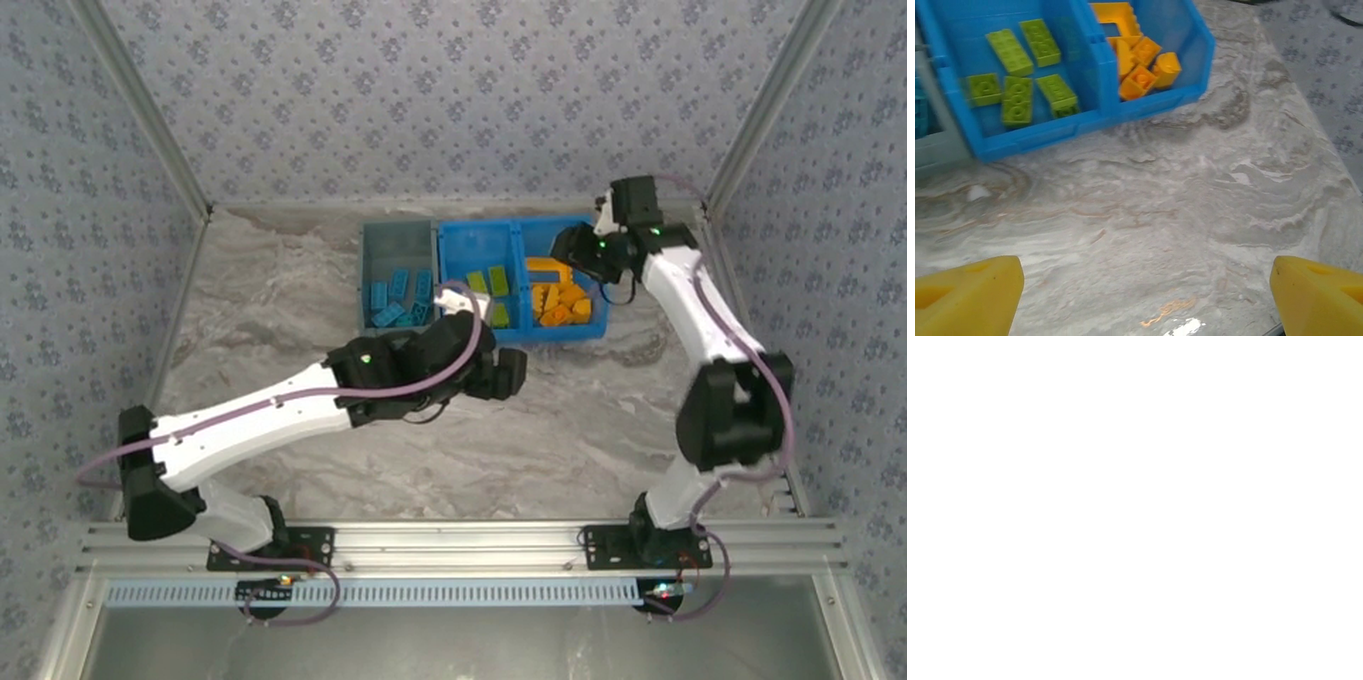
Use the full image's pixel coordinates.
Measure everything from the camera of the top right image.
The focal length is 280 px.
In this image, the bright blue bin at column 1055, row 134 sits on the gripper's left.
In the pointing direction, the distance still to close between the jaws and the bright blue bin at column 1055, row 134 is 0.233 m.
